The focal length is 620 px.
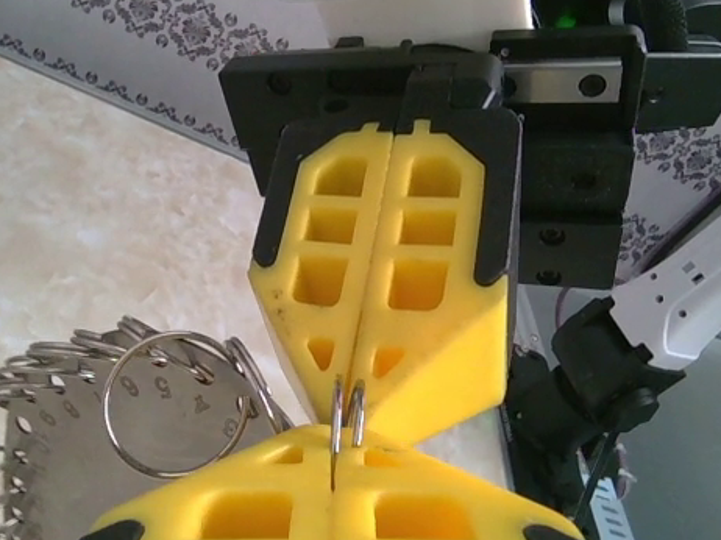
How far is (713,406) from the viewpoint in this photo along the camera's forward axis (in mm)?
780

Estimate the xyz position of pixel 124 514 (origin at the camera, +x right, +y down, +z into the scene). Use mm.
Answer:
(-26, 26, 66)

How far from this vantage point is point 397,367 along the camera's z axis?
0.106 meters

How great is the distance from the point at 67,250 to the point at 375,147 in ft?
1.301

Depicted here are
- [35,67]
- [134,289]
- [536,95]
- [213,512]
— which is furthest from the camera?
[35,67]

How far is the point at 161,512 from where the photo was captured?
0.067 m

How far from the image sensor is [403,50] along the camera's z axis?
147 mm

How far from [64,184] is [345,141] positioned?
1.452 ft

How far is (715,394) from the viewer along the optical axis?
803 mm

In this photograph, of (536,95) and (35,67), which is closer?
(536,95)

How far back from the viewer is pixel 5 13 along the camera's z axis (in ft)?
2.049

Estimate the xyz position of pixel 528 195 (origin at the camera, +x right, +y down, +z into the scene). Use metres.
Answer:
(0.043, -0.019, 0.160)

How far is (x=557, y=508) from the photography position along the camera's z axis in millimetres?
515

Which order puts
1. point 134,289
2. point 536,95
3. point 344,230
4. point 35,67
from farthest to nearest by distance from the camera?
point 35,67
point 134,289
point 536,95
point 344,230

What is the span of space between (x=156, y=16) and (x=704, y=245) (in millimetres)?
559

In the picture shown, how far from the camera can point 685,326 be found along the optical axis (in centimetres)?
45.6

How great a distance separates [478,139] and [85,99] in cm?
56.7

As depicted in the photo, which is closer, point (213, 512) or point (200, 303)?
point (213, 512)

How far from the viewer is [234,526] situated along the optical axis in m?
0.074

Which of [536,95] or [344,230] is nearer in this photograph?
[344,230]

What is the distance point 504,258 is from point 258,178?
3.43 inches

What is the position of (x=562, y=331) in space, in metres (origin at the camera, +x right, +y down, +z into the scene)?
(0.168, 0.051, 0.522)

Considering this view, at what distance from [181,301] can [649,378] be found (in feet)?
1.187
